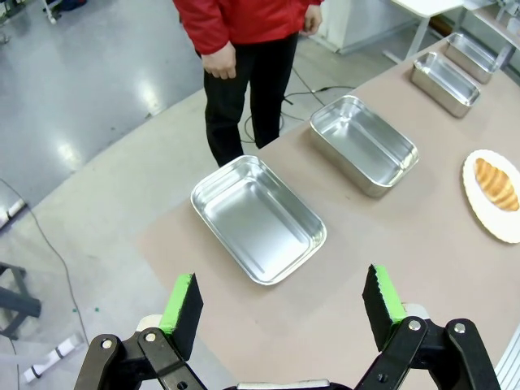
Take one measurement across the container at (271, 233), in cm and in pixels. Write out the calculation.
Real span ≈ 13.0 cm
Opposite edges: (224, 245), (290, 191)
Apparent span = √((290 − 224)² + (245 − 191)²) = 85 px
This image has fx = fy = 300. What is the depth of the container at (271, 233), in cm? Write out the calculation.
Distance from the camera = focal length × real span / apparent span = 300 × 13.0 / 85 = 45.9 cm
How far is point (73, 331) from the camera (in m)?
1.139
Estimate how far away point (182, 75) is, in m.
1.924
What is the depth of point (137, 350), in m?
0.088
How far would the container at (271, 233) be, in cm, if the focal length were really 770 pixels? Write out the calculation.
Distance from the camera = focal length × real span / apparent span = 770 × 13.0 / 85 = 117.8 cm
